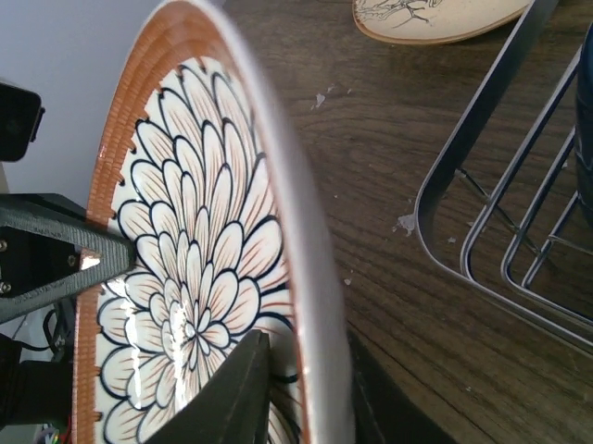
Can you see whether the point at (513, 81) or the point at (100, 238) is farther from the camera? The point at (513, 81).
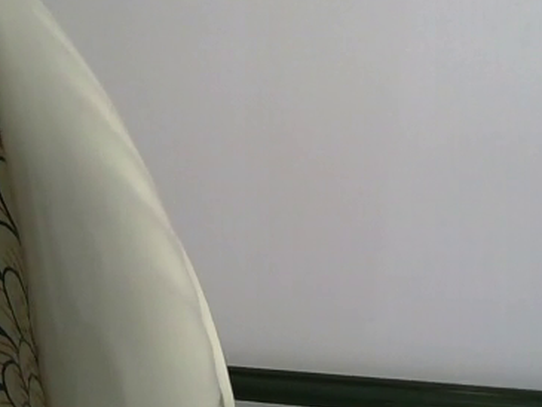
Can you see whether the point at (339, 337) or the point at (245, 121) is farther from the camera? The point at (339, 337).
